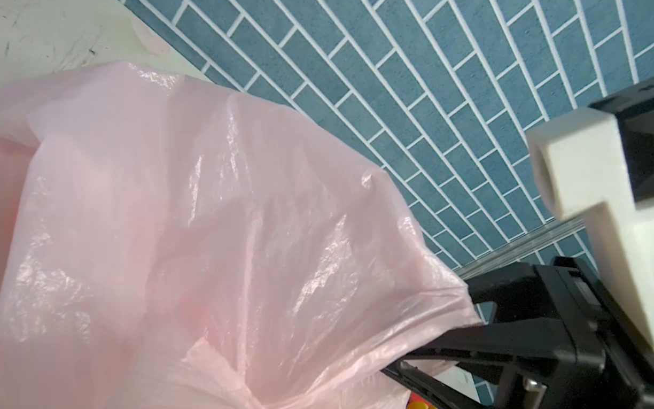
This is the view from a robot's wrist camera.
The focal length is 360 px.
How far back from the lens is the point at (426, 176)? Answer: 78.1 cm
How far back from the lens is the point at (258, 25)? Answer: 56.5 cm
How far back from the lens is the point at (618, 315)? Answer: 14.6 cm
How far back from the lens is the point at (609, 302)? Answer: 15.2 cm
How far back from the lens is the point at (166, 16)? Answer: 54.2 cm
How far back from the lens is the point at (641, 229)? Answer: 13.6 cm
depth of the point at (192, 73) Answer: 54.6 cm
